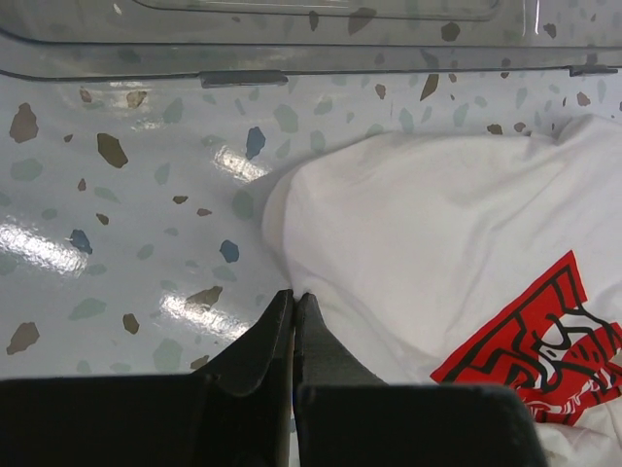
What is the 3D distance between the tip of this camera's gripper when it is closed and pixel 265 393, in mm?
88

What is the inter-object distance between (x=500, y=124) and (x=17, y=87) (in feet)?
1.123

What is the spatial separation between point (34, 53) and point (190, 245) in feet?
0.427

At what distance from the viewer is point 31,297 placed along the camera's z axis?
0.212m

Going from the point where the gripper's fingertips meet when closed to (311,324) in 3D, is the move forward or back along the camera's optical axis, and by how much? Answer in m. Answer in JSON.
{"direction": "back", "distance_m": 0.043}

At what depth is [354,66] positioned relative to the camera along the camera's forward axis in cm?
26.7

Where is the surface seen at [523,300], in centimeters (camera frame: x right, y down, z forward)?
(19.8, 6.1, 36.0)

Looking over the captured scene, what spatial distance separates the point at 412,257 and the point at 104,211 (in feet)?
0.723

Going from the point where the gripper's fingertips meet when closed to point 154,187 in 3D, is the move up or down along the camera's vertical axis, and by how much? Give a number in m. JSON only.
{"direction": "up", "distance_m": 0.054}

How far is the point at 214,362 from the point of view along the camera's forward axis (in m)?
0.081

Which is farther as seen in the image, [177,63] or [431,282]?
[431,282]

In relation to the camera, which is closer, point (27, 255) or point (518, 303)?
point (27, 255)

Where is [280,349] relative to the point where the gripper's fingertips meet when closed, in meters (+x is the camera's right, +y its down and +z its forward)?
(0.000, 0.002, -0.059)

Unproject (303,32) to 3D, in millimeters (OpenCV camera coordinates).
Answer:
(-9, -136, 250)

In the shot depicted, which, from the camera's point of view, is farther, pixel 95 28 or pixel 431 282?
pixel 431 282

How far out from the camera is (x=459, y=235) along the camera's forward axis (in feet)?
1.044

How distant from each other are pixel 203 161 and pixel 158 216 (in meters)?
0.044

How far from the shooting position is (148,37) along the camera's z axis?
0.709ft

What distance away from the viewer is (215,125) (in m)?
0.237

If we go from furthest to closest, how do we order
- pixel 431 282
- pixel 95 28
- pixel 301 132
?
pixel 431 282 → pixel 301 132 → pixel 95 28

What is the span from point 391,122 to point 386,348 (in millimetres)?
178

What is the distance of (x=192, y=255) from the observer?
24.3 cm

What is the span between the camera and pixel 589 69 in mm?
360

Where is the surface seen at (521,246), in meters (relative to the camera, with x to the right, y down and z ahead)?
(0.189, 0.009, 0.349)

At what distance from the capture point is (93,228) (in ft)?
0.719

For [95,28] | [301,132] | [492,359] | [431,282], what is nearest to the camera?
[95,28]

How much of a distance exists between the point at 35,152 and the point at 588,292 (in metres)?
0.486
